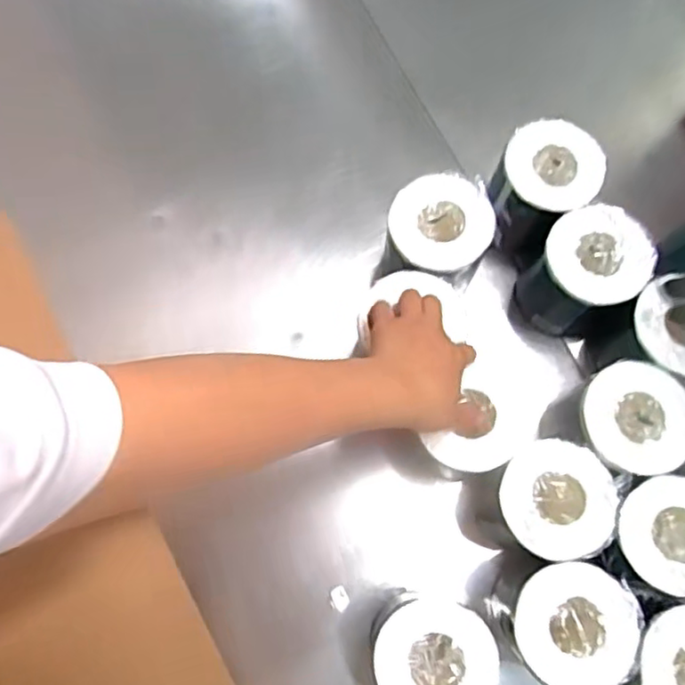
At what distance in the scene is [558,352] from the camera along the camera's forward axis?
0.670 m

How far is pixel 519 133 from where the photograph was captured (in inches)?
23.87

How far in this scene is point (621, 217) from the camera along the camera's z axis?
1.909ft

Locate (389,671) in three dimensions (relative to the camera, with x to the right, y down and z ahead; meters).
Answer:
(0.036, 0.255, 0.502)

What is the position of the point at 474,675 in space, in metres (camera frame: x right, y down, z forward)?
(0.101, 0.255, 0.495)

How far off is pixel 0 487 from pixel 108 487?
0.067 metres

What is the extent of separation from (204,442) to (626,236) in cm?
44.4

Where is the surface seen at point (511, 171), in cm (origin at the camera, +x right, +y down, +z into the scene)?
(15.7, -15.9, 59.8)

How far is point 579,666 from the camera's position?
0.490 metres

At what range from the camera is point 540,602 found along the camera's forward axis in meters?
0.505

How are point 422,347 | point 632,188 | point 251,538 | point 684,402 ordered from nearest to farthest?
point 422,347, point 684,402, point 251,538, point 632,188

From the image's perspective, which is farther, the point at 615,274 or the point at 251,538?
the point at 251,538

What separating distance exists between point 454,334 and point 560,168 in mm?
202

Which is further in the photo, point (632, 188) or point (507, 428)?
point (632, 188)

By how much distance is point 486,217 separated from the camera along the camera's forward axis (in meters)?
0.588

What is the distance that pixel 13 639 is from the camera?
29.9 centimetres

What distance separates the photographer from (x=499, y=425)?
543 millimetres

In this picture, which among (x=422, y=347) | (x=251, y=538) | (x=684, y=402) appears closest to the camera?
(x=422, y=347)

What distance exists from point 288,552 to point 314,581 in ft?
0.121

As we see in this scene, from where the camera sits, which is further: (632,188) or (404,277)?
(632,188)

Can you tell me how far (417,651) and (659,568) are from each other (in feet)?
0.654

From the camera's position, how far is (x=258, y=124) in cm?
93.6

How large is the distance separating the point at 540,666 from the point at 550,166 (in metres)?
0.428
